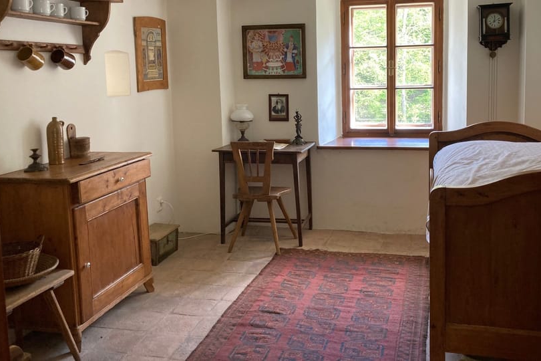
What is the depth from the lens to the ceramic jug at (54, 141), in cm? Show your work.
Edge pixels: (55, 116), (55, 164)
Actual size across the line of sight ≈ 27.4 cm
Size in pixels = 164 − 116 = 48 px
Focal length ≈ 600 px
Distance = focal length × actual size / size in pixels = 600 × 27.4 / 48 = 342.5 cm
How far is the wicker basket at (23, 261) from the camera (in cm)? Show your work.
Edge pixels: (43, 236), (5, 280)
Actual size across the line of sight ≈ 26.9 cm
Size in pixels = √((43 − 5)² + (280 − 236)²) = 58 px
Distance = focal length × actual size / size in pixels = 600 × 26.9 / 58 = 278.3 cm
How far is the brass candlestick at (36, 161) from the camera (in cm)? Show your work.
Edge pixels: (36, 148), (36, 172)
Actual size across the line of sight ≈ 12.8 cm
Size in pixels = 172 − 148 = 24 px
Distance = focal length × actual size / size in pixels = 600 × 12.8 / 24 = 320.0 cm
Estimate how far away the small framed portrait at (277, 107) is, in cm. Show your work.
Edge pixels: (278, 93), (278, 121)
Actual size across the line of sight ≈ 25.1 cm
Size in pixels = 121 − 93 = 28 px
Distance = focal length × actual size / size in pixels = 600 × 25.1 / 28 = 537.9 cm
